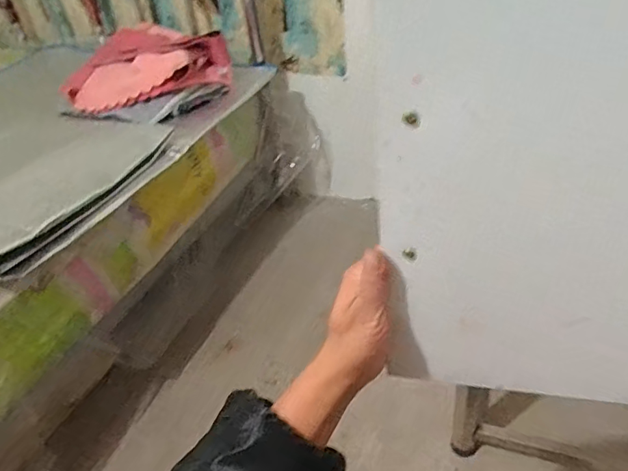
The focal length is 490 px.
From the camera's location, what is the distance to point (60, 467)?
3.056 feet

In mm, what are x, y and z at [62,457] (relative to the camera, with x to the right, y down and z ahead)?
(-478, 421, 938)

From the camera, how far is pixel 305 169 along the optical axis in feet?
5.014

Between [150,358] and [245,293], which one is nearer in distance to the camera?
[150,358]

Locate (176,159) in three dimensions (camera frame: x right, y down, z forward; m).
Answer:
(-0.294, -0.162, 1.062)

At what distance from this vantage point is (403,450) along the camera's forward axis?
940mm

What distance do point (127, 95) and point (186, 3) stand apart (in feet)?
1.252

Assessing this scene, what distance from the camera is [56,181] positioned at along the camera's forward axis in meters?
0.980

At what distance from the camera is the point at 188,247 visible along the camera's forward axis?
117.3 cm

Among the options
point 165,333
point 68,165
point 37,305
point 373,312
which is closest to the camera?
point 373,312

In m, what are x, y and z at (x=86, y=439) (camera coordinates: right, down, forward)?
(-0.450, 0.404, 0.976)

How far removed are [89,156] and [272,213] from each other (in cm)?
53.2

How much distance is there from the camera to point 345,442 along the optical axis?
97.3cm

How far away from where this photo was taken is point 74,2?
5.129ft

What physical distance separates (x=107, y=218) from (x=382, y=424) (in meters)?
0.669

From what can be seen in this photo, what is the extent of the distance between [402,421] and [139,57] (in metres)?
1.035

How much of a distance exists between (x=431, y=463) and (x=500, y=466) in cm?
12.4

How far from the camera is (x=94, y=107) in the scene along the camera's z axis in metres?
1.213

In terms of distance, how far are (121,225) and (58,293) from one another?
172 mm

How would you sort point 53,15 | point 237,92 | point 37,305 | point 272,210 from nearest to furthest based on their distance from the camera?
point 37,305
point 237,92
point 272,210
point 53,15

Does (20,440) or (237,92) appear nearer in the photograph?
(20,440)

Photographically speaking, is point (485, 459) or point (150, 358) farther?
point (150, 358)

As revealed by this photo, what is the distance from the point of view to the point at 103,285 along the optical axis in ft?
3.117
